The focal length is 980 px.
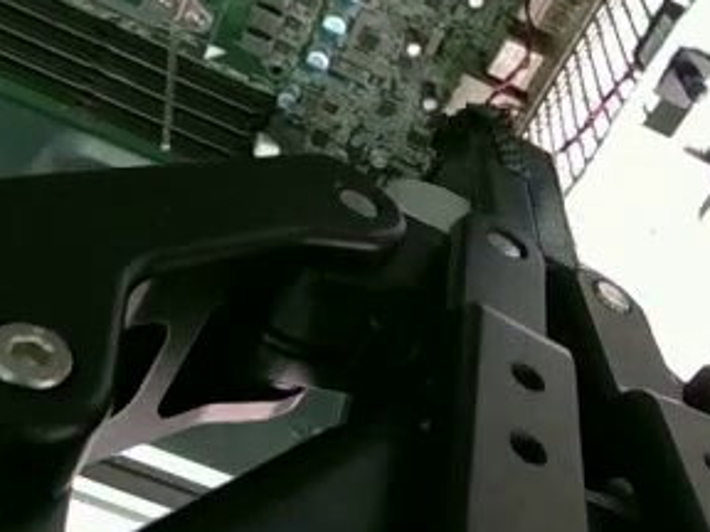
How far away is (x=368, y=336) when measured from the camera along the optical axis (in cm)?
11.2

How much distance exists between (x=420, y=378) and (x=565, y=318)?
26 millimetres

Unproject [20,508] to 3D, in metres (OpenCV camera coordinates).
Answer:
(-0.025, 0.019, 0.077)

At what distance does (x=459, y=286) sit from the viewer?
0.11 metres

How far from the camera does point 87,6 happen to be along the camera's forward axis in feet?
1.17

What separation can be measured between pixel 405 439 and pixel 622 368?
32 mm

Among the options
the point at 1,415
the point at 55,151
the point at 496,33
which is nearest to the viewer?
the point at 1,415

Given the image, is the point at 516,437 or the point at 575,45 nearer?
the point at 516,437

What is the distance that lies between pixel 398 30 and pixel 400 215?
0.24 meters

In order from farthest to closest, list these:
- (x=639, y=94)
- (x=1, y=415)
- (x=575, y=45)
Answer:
(x=575, y=45) > (x=639, y=94) > (x=1, y=415)

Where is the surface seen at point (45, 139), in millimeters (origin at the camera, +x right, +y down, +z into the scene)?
(-116, -48, 375)

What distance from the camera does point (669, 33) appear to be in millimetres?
192

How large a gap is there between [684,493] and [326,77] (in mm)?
293

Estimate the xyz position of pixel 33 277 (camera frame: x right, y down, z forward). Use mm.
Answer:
(-27, 1, 84)

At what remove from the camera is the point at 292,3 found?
0.35 m

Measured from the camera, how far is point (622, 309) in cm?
12.6

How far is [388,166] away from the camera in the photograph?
1.251ft

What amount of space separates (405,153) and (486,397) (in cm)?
29.5

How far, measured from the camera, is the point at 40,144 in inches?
14.67

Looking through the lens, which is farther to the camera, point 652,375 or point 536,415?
point 652,375

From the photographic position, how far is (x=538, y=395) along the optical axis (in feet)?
0.30

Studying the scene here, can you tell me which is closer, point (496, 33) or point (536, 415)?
point (536, 415)

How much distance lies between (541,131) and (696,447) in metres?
0.22
